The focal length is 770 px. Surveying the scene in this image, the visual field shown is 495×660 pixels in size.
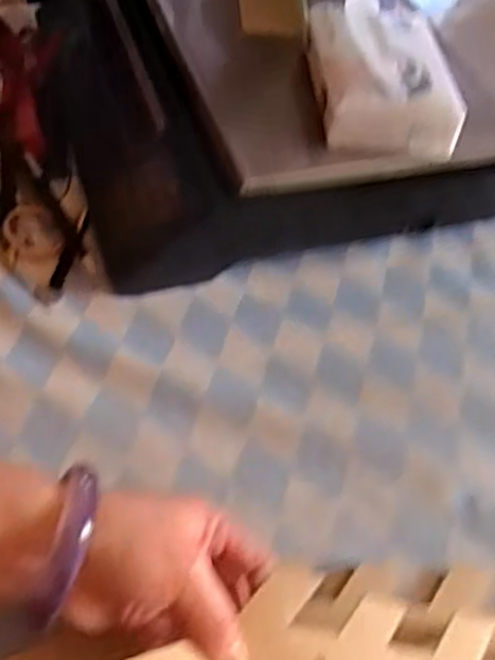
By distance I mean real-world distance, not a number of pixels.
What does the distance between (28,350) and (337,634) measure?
0.806 ft

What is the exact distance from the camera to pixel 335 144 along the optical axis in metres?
0.51

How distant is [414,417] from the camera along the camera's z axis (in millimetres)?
542

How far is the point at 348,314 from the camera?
0.57 meters

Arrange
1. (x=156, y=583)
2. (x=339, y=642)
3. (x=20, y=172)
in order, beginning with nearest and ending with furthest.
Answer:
(x=156, y=583) → (x=339, y=642) → (x=20, y=172)

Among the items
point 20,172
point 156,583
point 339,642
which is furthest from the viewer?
point 20,172

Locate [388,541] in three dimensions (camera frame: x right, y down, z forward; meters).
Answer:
(0.080, 0.117, 0.491)

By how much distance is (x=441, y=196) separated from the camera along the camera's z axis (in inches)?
22.62

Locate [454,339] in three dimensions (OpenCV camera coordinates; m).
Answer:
(0.148, 0.002, 0.583)

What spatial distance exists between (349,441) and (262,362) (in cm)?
7.4

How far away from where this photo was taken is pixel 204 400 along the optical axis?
51.5 centimetres

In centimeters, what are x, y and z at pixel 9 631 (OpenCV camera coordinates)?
(-12.1, 14.7, 41.6)

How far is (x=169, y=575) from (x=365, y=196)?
296 mm

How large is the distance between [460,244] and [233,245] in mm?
198

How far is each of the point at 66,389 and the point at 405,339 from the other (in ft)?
0.79

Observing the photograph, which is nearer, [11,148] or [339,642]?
[339,642]

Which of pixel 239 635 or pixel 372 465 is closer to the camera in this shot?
pixel 239 635

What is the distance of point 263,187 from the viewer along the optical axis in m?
0.49

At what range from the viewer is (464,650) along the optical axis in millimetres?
443

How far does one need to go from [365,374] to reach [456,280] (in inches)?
4.92

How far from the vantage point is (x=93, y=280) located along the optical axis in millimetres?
548

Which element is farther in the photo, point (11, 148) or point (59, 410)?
point (11, 148)

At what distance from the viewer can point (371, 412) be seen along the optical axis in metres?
0.54
